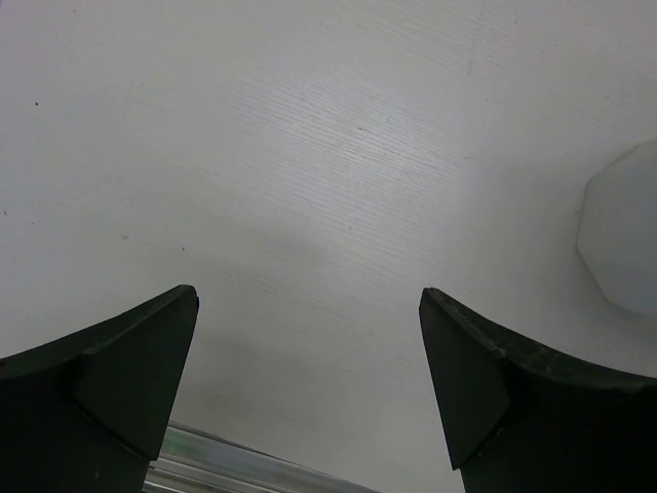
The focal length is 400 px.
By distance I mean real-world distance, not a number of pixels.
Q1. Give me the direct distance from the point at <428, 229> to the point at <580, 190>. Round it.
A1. I'd say 15 centimeters.

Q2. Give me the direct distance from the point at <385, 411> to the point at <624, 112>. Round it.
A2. I'd say 35 centimeters.

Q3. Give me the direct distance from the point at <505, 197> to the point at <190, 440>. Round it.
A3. I'd say 35 centimeters.

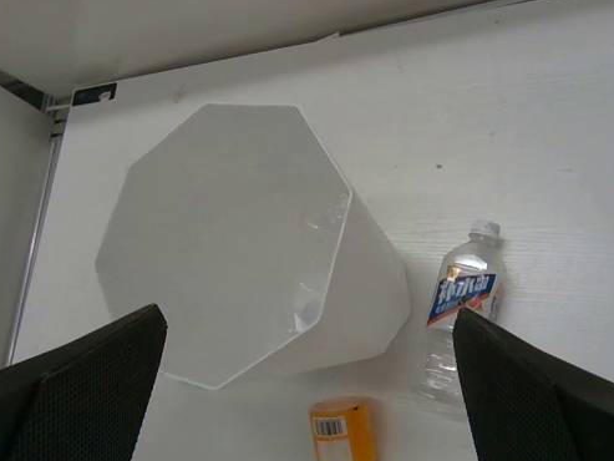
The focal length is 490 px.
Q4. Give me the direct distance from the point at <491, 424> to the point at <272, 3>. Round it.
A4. I'd say 70 centimeters.

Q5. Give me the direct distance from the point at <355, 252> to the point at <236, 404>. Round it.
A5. I'd say 38 centimeters.

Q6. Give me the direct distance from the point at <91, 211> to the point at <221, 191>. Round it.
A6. I'd say 49 centimeters.

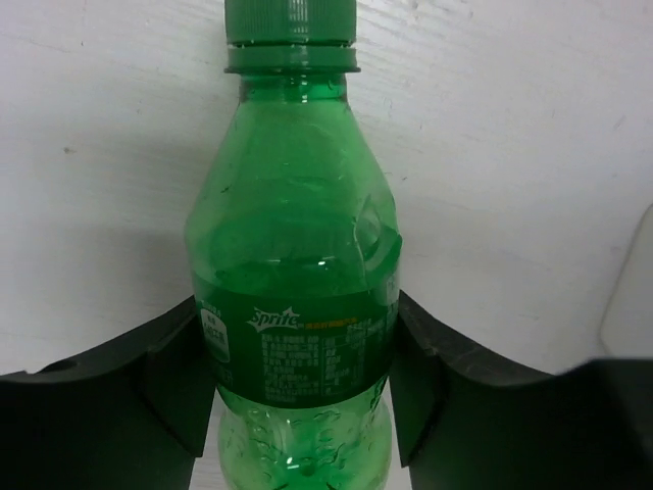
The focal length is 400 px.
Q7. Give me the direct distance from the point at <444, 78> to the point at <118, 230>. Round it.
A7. I'd say 12 centimeters.

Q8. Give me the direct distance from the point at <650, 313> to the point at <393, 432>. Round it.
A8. I'd say 12 centimeters.

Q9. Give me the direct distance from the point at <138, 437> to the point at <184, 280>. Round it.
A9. I'd say 7 centimeters.

